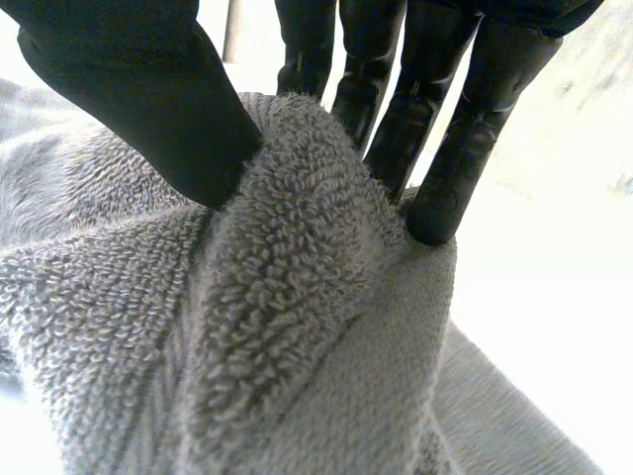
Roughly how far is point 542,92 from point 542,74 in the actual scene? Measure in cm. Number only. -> 2.2
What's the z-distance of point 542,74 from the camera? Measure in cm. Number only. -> 49.5
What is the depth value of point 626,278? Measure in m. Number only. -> 0.425
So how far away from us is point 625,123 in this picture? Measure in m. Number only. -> 0.454
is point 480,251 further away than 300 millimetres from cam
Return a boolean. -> True
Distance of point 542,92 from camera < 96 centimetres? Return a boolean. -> True
